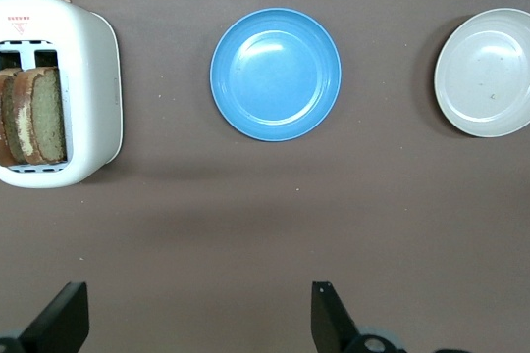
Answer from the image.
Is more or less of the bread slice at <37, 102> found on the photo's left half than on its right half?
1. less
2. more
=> 2. more
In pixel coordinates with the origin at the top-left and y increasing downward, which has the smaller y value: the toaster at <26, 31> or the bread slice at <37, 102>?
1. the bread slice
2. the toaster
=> 2. the toaster
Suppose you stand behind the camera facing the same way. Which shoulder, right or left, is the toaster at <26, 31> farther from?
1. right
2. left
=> 1. right
